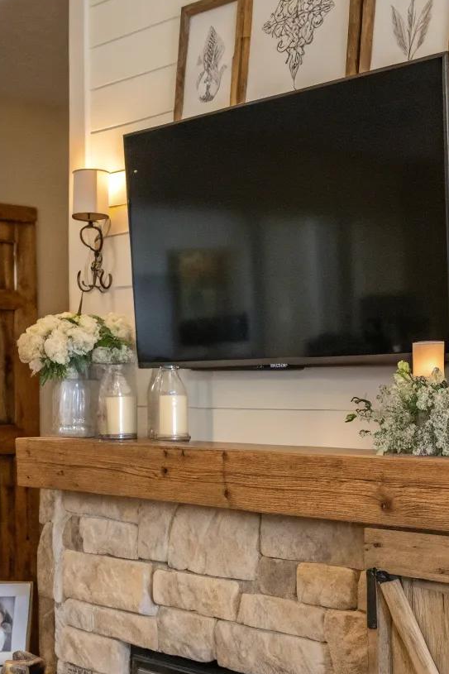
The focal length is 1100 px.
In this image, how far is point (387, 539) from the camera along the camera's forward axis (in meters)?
2.20

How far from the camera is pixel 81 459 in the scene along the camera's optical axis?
307 cm

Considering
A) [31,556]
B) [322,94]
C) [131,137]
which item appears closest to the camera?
[322,94]

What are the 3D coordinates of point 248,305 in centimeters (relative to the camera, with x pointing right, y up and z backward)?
(6, 8, -285)

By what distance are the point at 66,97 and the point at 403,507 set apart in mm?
3776

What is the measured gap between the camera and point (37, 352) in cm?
323

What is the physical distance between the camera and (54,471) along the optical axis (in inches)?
126

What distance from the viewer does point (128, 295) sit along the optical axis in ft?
11.2

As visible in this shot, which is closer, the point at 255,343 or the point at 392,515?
the point at 392,515

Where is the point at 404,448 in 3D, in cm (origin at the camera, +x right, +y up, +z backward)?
(37, -23, -226)

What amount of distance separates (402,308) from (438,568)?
63 cm

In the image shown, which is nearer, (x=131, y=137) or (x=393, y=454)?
(x=393, y=454)

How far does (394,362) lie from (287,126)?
25.1 inches

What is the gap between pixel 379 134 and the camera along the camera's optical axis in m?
2.49

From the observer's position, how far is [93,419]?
336cm

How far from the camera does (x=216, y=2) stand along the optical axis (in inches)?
124

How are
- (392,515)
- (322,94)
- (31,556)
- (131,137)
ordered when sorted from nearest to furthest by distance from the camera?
(392,515)
(322,94)
(131,137)
(31,556)

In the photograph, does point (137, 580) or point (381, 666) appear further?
point (137, 580)

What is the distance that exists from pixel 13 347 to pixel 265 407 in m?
2.78

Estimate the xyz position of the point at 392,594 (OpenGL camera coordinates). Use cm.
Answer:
(34, -52, -217)

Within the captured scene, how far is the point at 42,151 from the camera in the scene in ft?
18.5

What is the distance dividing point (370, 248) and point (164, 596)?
1.09 m

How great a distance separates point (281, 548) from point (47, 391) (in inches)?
116
